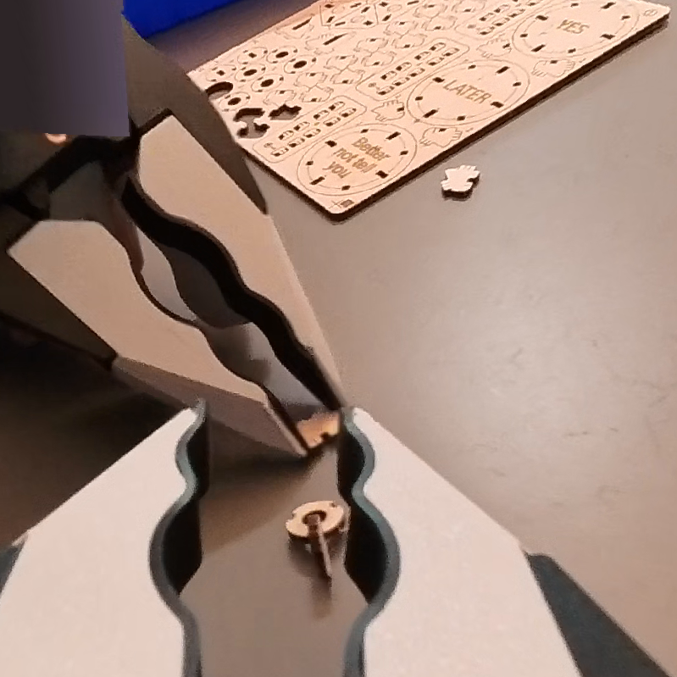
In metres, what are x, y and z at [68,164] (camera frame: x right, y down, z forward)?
(-0.079, -0.047, 0.206)

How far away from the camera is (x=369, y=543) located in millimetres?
100

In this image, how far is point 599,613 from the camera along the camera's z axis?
3.22 inches

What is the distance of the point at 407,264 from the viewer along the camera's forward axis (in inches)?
10.81

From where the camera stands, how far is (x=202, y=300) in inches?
9.99

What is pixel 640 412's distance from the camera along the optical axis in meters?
0.205

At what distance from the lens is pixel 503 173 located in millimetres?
302

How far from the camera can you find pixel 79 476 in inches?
9.07

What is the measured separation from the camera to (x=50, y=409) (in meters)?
0.258

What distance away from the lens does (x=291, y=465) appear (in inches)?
8.50

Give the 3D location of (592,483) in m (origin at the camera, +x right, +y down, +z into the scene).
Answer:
(0.070, 0.042, 0.191)

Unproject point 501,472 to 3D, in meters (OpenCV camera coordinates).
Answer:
(0.047, 0.041, 0.199)
